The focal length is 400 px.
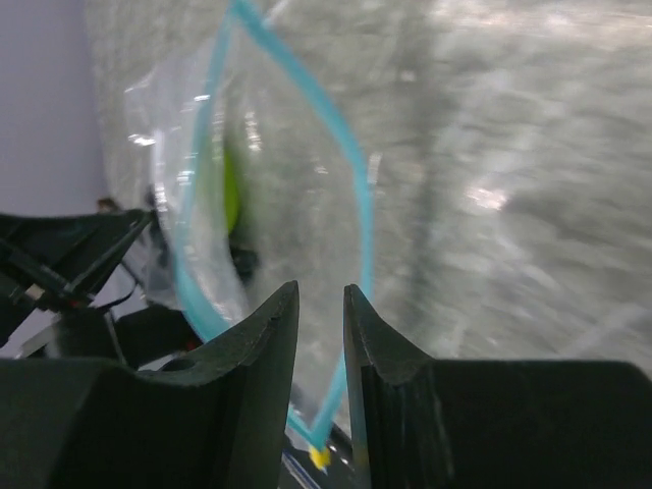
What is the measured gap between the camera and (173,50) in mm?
358

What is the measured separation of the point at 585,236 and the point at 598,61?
64 mm

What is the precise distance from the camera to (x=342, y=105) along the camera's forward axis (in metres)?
0.230

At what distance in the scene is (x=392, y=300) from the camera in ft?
0.780

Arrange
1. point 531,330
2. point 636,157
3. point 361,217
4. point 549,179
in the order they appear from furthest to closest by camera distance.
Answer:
1. point 361,217
2. point 531,330
3. point 549,179
4. point 636,157

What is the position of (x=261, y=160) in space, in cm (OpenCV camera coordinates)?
(-5.5, -6.2, 30.1)

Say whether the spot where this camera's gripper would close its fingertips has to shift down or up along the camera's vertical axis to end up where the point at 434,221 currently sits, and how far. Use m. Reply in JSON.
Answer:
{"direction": "up", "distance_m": 0.029}

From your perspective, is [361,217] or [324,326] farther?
[324,326]

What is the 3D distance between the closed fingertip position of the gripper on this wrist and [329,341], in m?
0.153

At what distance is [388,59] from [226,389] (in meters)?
0.186

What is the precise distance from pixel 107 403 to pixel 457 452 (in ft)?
0.101

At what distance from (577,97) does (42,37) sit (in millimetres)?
625

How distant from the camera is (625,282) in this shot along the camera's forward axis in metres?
0.150

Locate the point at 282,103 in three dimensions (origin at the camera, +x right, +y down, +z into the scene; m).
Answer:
(-0.034, -0.093, 0.268)

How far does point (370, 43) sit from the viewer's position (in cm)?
20.7

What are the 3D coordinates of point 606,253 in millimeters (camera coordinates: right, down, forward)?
(105, 4, 152)

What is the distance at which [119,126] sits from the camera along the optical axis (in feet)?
1.677

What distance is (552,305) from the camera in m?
0.171

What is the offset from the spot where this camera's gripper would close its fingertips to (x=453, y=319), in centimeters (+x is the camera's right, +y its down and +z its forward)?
(6.8, 2.2, 6.1)

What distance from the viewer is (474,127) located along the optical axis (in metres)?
0.178

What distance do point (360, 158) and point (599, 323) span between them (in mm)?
141

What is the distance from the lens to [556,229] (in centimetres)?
16.3

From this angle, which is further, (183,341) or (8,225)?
(183,341)

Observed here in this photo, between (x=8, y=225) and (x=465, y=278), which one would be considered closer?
(x=465, y=278)

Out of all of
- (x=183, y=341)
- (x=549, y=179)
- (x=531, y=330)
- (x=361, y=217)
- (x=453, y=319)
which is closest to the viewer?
(x=549, y=179)

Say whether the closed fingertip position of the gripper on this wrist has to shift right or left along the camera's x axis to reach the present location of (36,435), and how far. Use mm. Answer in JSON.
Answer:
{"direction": "left", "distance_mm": 17}

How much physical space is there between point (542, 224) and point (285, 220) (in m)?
0.179
